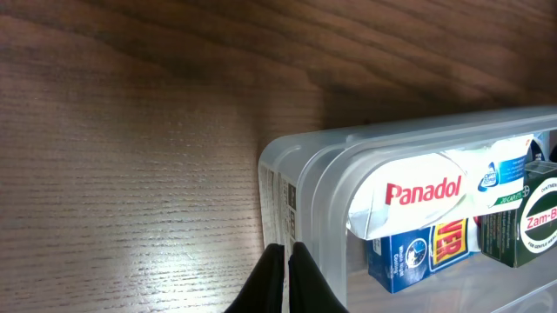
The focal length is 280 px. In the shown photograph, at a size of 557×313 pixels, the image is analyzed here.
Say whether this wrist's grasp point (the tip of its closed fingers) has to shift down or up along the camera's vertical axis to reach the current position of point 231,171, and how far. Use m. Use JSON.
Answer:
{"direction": "up", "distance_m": 0.025}

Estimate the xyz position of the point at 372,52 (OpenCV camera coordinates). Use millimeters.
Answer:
(63, -72, 193)

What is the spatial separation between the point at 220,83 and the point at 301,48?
0.181 feet

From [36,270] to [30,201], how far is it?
0.04 metres

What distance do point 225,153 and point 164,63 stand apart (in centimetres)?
5.8

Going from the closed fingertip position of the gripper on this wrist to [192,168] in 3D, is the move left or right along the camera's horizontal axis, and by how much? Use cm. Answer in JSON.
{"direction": "left", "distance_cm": 4.8}

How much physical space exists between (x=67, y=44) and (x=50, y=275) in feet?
0.37

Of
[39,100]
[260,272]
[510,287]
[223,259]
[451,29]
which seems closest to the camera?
[260,272]

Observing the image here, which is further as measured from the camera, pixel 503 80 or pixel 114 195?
pixel 503 80

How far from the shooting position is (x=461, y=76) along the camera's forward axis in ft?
0.75

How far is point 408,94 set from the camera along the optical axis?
0.692ft

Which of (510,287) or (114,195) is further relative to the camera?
(510,287)

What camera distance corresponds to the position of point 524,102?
0.873 feet

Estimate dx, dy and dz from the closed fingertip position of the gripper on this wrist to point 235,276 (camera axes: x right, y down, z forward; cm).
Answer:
(-2.8, 4.3, 8.5)

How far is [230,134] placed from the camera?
16.5cm

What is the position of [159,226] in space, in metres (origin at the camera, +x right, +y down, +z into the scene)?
(-0.068, 0.039, 0.158)

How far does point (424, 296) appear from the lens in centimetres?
25.4

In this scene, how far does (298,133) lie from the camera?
181 mm

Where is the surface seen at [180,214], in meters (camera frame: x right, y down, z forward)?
(-0.057, 0.033, 0.161)

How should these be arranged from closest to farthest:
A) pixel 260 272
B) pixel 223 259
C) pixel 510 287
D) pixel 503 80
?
1. pixel 260 272
2. pixel 223 259
3. pixel 503 80
4. pixel 510 287

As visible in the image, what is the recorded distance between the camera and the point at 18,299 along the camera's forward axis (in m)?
0.14

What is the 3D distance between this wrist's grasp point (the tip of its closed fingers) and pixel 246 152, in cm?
8.6

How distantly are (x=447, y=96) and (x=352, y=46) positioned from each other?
9.9 cm

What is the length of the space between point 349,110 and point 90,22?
0.15 meters

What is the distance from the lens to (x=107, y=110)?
140 mm

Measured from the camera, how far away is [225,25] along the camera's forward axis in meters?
0.15
